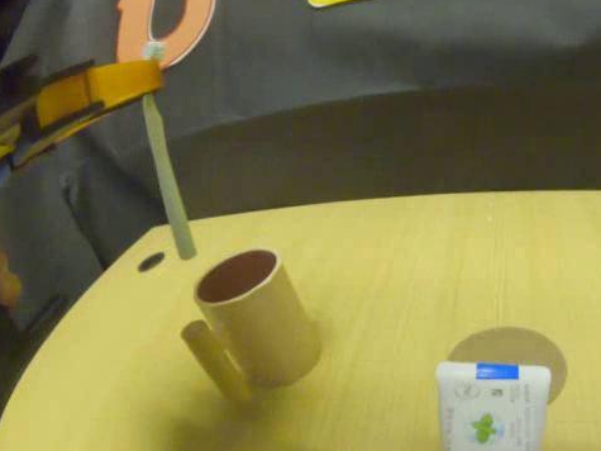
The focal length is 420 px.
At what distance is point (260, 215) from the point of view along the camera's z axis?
0.667m

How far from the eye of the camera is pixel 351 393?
0.276 metres

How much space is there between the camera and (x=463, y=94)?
0.452m

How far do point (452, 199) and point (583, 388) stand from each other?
0.357 metres

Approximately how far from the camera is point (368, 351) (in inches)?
12.18

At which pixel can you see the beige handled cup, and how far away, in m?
(254, 317), 0.280 m

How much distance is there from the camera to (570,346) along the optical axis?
0.233 meters

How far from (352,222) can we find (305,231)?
6.6cm

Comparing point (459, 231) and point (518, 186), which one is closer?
point (459, 231)

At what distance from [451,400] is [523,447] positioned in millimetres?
33

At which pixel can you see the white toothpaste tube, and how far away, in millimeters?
[491,441], 108 millimeters

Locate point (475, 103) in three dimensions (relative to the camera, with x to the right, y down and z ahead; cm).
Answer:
(19.6, -17.8, 45.1)

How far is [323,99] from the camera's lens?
0.540 meters

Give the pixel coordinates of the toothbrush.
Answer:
(167,177)

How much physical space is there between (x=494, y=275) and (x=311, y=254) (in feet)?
0.732

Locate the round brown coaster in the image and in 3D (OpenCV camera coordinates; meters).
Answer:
(514, 346), at (0.155, 0.102, 0.255)

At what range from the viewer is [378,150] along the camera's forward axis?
1.775 ft

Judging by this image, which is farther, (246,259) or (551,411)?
(246,259)

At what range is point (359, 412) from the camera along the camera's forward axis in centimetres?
25.6

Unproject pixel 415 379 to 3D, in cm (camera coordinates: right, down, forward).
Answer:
(7.8, 12.6, 26.4)

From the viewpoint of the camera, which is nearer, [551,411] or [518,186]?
[551,411]
